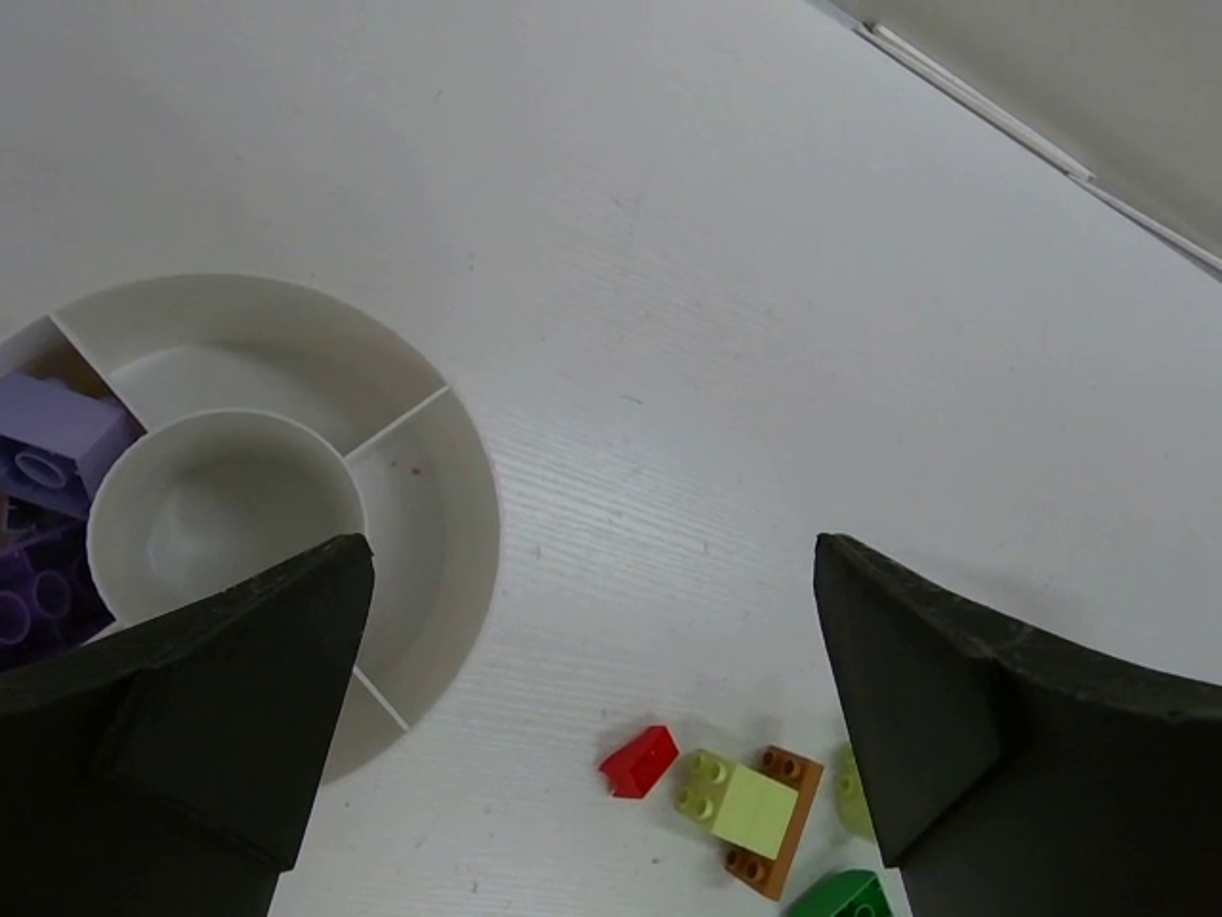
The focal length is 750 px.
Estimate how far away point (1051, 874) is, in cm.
7.3
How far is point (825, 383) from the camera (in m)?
0.42
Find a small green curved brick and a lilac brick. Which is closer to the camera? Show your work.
Small green curved brick: pixel (728, 797), depth ≈ 32.8 cm
Lilac brick: pixel (62, 438), depth ≈ 19.1 cm
Compare the depths: 19.1 < 32.8
Answer: lilac brick
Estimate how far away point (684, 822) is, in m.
0.35
